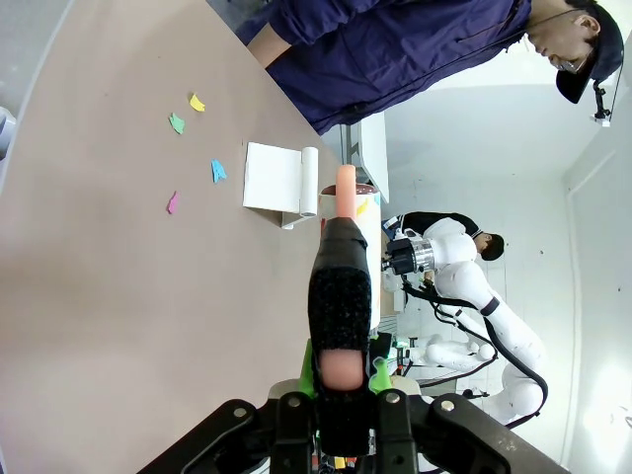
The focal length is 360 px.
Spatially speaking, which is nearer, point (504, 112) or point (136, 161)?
point (136, 161)

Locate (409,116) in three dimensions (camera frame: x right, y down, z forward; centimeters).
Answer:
(84.2, -114.5, 303.5)

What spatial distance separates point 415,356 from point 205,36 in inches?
85.86

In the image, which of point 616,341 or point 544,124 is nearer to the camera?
point 616,341

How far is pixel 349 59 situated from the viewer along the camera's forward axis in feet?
2.286

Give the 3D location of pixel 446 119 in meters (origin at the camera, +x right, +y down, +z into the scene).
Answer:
(1.186, -1.114, 2.984)

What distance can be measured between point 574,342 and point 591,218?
1304 mm

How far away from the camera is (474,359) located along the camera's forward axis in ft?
6.470

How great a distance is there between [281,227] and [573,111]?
3128mm

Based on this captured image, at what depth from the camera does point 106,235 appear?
284mm

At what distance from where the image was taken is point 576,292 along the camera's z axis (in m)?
3.068

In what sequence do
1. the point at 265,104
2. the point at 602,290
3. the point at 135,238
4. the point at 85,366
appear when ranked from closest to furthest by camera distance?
the point at 85,366, the point at 135,238, the point at 265,104, the point at 602,290

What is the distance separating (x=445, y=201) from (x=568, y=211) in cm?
146.5

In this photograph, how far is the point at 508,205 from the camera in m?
3.628

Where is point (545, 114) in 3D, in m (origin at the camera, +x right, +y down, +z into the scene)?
(2.020, -1.132, 2.564)

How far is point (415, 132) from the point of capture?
3.250 meters

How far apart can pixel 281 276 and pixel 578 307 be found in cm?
374.1

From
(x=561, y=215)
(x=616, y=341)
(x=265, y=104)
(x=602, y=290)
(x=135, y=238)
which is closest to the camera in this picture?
(x=135, y=238)

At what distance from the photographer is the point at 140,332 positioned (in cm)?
31.4

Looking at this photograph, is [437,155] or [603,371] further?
[437,155]

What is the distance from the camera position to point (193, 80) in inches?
15.73

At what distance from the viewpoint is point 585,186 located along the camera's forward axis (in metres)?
2.900

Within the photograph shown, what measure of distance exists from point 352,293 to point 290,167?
1.538 feet
